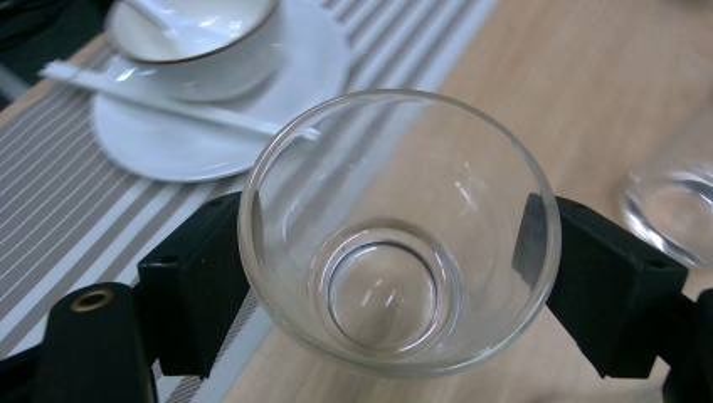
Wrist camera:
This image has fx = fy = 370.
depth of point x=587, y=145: 24.1 cm
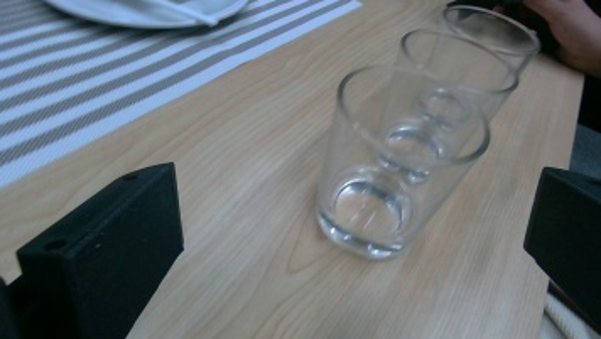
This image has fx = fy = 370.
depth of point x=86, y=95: 26.9 cm
